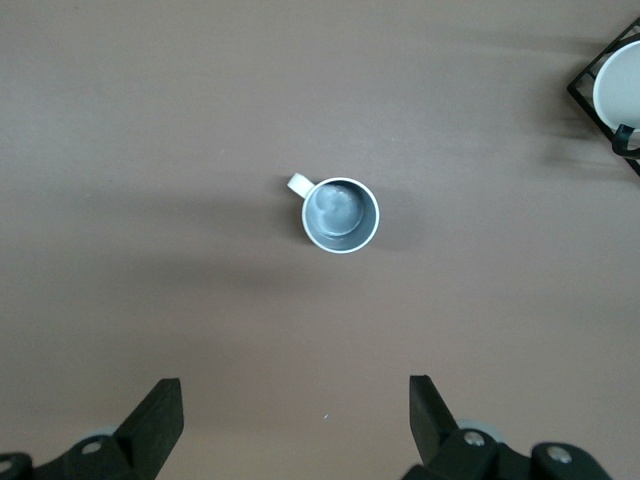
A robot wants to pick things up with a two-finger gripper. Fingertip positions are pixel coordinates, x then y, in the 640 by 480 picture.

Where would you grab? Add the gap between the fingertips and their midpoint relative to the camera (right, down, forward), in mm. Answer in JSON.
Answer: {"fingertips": [[288, 165], [322, 202]], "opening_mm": 59, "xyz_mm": [-20, -69, 462]}

